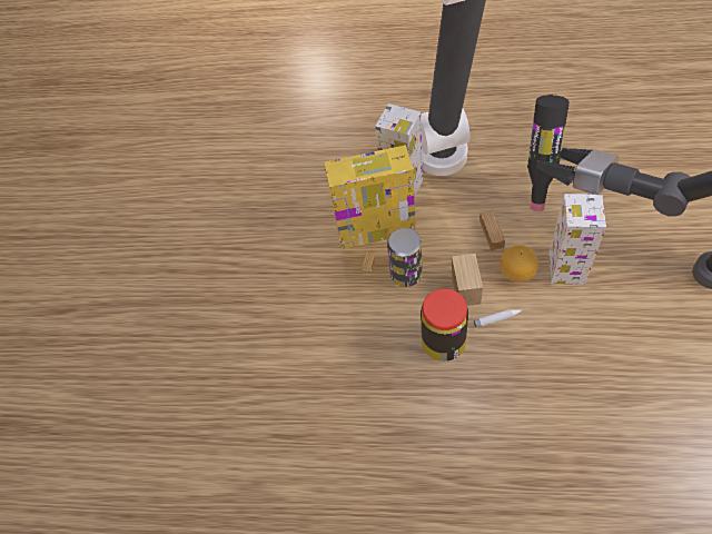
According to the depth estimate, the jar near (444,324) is 4 ft from the camera.
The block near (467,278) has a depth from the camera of 4 ft.
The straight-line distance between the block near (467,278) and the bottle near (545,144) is 1 ft.
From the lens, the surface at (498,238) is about 4 ft away.
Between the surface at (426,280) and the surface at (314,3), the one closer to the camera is the surface at (426,280).
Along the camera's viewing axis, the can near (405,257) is 4 ft out.
